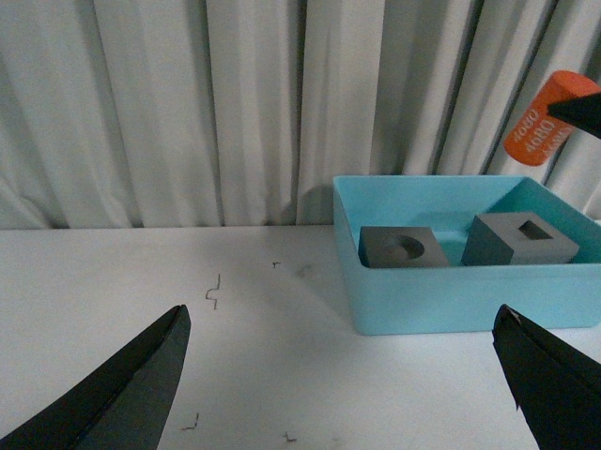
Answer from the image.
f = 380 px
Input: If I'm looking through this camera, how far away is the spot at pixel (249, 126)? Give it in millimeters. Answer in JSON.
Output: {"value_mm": 526}
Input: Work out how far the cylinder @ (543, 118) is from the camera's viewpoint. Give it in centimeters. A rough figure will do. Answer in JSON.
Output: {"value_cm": 29}
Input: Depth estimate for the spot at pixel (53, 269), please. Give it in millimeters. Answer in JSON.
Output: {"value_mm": 534}
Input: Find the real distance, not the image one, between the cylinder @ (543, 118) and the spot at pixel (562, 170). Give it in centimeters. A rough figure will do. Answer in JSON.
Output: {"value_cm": 41}
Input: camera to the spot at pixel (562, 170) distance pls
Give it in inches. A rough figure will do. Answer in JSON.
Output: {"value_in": 24}
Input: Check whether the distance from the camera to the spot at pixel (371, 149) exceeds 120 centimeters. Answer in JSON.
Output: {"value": false}
